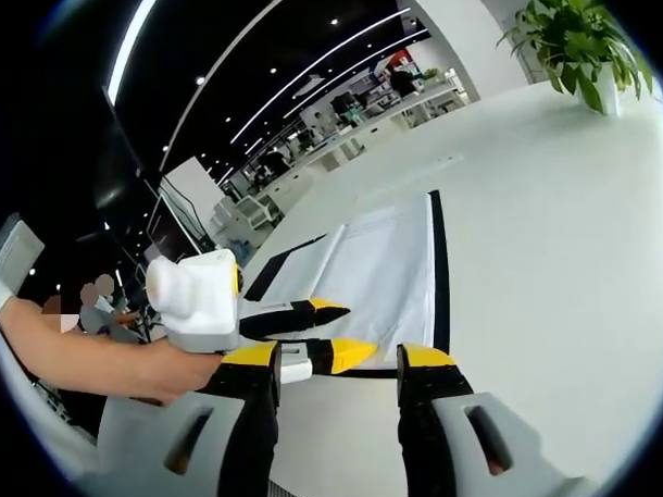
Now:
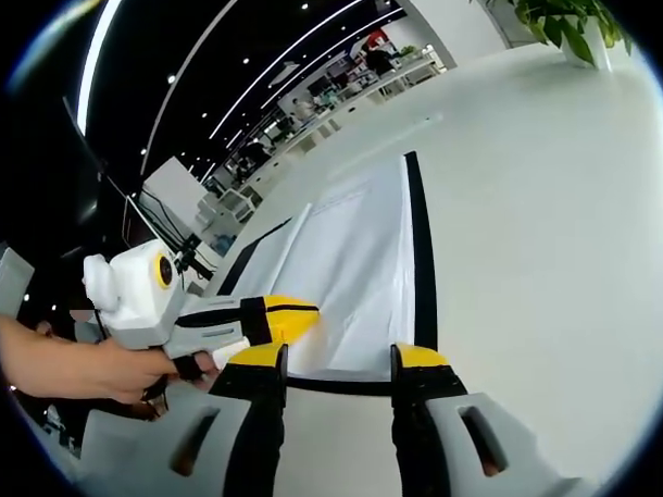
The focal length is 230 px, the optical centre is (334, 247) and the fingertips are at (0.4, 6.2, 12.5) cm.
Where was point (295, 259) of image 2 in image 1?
[332, 274]
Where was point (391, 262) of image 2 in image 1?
[418, 283]
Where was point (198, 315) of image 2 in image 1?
[254, 318]
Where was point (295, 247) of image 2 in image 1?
[331, 264]
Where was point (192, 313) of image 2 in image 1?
[248, 316]
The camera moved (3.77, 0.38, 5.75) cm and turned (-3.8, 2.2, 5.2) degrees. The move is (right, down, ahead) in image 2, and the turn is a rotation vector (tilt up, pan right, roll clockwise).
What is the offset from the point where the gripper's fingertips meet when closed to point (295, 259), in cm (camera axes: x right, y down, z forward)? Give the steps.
In image 1: (332, 274)
Lens distortion: small
Corrected for the turn = (332, 274) rotated by (3.8, -2.2, -5.2) degrees = (325, 259)
Shift in x = 325 - 295 = 30 px
Pixels from centre = 325 - 334 = -9 px
Depth = (focal length * move right - pixels from centre * move ahead) / shift = (230 * 3.77 - (-9) * 5.75) / 30 = (867.1 - (-51.75)) / 30 = 918.85 / 30 = 30.6 cm
Right of the camera = (x - centre x) * depth / focal length = (295 - 334) * 30.6 / 230 = -5.2 cm
Down from the camera = (y - centre y) * depth / focal length = (259 - 247) * 30.6 / 230 = 1.6 cm
From the fingertips = (right, down, depth) - fingertips = (-5.2, 1.6, 30.6) - (0.4, 6.2, 12.5) = (-5.6, -4.6, 18.1) cm
Would closing now pinch that exact spot? no
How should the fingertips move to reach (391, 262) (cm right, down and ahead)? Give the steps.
In image 1: (418, 283)
Lens distortion: too large to triangulate
Depth by eye ~ 18.1 cm
Right of the camera = (x - centre x) * depth / focal length = (391 - 334) * 18.1 / 230 = 4.5 cm
Down from the camera = (y - centre y) * depth / focal length = (262 - 247) * 18.1 / 230 = 1.2 cm
From the fingertips = (right, down, depth) - fingertips = (4.5, 1.2, 18.1) - (0.4, 6.2, 12.5) = (4.1, -5.0, 5.6) cm
Would closing now pinch that exact spot? no
